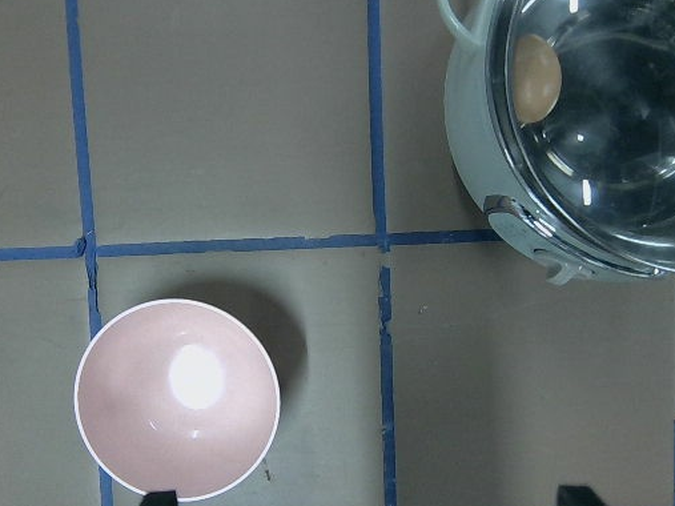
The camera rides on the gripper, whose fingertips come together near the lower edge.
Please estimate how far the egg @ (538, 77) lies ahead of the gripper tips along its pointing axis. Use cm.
27.4 cm
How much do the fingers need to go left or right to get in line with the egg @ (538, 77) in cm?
right: 13.5 cm
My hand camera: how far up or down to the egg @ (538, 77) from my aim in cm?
up: 16.5 cm
